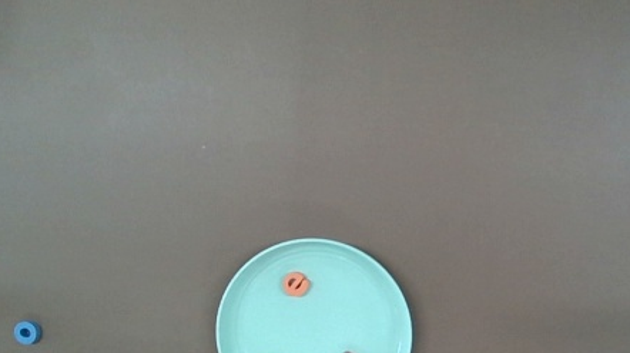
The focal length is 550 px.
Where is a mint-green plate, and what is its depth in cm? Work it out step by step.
Position in the image: (352, 311)
Endpoints: (217, 333), (411, 333)
Size in the image = 411 − 217 = 194 px
True size ≈ 19.7 cm
Depth = focal length × true size ÷ size in the image = 550 × 19.7 ÷ 194 = 55.9 cm
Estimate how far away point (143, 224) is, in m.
0.572
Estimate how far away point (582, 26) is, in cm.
53.0
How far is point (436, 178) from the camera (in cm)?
55.6
